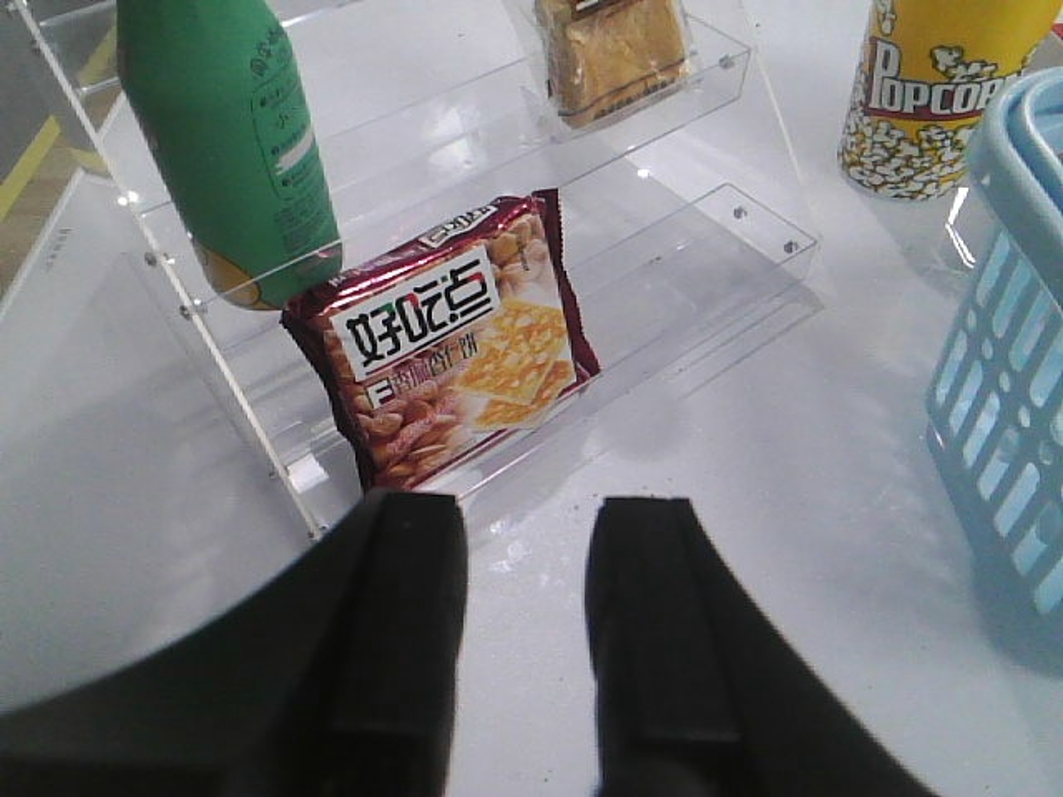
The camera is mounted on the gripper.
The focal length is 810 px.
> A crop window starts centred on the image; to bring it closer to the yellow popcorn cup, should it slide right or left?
right
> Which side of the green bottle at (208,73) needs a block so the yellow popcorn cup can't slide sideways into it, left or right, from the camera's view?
right
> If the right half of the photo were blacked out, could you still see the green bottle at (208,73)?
yes
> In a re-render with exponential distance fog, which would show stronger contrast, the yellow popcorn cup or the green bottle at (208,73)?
the green bottle
